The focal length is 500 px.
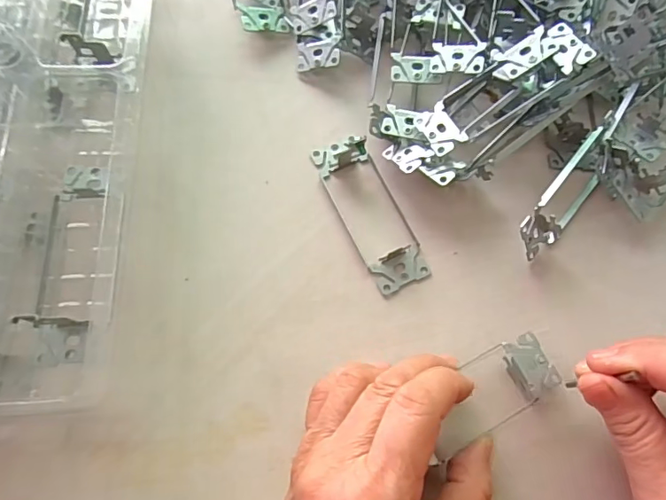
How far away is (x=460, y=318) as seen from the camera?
0.289 meters

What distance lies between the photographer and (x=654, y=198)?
0.297 m

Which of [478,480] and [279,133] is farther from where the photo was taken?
[279,133]

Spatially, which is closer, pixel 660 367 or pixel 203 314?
pixel 660 367

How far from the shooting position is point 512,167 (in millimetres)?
319

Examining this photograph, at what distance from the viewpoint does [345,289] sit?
0.969ft

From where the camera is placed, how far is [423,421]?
207 millimetres

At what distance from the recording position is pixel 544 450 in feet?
0.876

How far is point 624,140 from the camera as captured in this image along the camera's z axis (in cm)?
29.8

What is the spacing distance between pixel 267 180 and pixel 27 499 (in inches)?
8.30

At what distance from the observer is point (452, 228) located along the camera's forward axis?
0.306 m

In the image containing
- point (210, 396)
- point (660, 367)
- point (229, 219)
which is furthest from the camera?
point (229, 219)

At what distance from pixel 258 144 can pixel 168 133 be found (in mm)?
55

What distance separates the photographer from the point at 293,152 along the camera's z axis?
0.324 metres

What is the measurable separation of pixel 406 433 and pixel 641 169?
0.221 meters

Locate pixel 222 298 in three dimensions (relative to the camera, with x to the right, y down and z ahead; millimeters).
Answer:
(-63, 28, 294)

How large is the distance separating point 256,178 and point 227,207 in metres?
0.026

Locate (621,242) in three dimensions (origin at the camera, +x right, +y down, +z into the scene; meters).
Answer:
(0.181, -0.005, 0.301)

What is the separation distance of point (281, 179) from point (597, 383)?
0.211 m

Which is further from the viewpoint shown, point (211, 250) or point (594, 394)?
point (211, 250)

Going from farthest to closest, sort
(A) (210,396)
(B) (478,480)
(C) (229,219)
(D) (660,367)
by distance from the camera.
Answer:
1. (C) (229,219)
2. (A) (210,396)
3. (B) (478,480)
4. (D) (660,367)

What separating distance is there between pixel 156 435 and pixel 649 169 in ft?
1.052

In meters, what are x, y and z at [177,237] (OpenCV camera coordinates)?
(-0.091, -0.008, 0.303)
